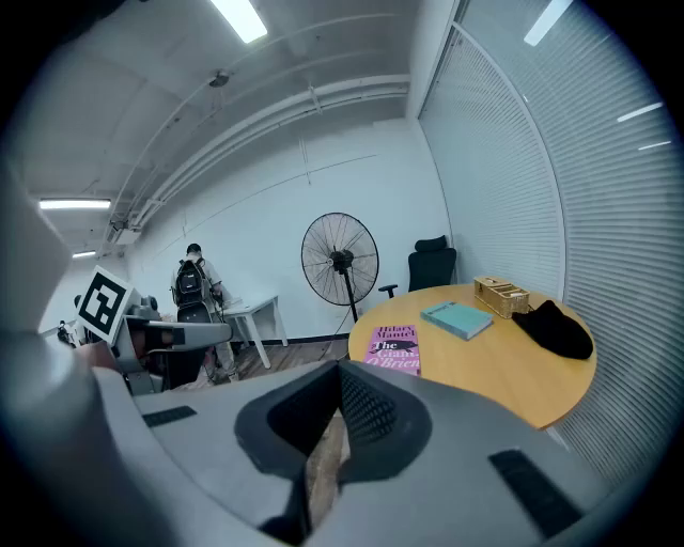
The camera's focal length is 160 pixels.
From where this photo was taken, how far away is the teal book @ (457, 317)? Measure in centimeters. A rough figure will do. about 52 cm
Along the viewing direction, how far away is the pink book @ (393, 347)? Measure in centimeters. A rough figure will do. about 47 cm
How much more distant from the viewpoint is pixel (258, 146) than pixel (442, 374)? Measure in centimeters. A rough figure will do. about 136 cm
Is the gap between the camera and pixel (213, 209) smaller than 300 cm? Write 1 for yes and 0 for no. 1
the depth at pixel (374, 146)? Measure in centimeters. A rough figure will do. about 153 cm
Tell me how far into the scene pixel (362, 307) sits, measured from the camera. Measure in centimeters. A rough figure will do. about 190 cm
